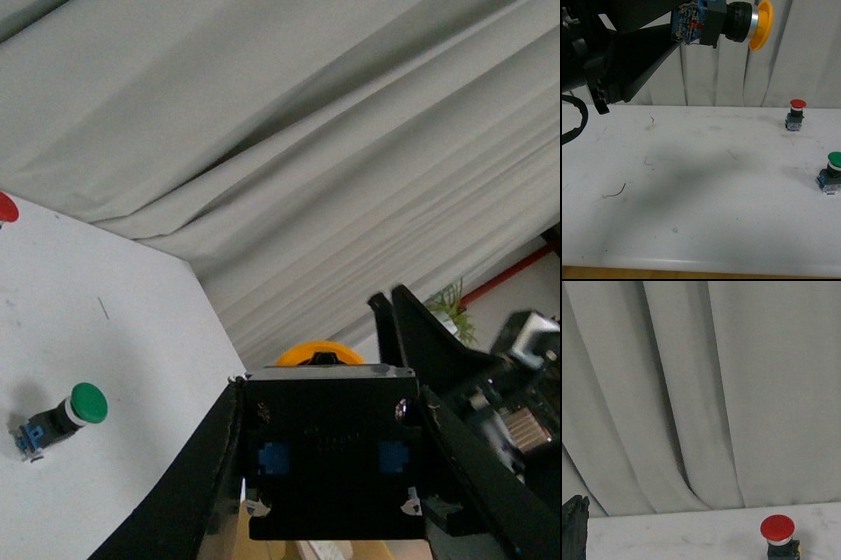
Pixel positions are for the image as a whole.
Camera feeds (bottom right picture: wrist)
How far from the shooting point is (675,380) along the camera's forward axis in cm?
48.6

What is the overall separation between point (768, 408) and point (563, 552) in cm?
42.0

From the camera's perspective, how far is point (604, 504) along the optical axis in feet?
2.114

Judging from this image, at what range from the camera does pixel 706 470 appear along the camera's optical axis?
1.851 feet

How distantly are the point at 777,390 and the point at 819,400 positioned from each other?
0.171 feet

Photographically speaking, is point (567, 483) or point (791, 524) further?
point (567, 483)

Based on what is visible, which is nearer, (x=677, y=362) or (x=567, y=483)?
(x=677, y=362)

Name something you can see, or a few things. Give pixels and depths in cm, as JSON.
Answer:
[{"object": "curtain", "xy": [781, 314], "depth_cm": 42.5}, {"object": "red button", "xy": [779, 549], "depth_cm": 47.0}]

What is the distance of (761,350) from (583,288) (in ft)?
0.688

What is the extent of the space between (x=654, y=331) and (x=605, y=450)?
20.6cm

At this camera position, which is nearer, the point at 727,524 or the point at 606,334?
the point at 606,334

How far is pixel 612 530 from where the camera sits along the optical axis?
0.646 metres

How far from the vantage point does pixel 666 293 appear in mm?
425

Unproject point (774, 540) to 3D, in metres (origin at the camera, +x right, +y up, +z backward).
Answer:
(0.084, -0.137, -0.459)

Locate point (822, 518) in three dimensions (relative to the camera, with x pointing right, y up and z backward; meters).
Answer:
(0.171, -0.139, -0.567)

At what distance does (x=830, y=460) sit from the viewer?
52.4cm

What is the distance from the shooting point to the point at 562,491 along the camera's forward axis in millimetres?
639

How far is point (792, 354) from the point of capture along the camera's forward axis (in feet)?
1.470
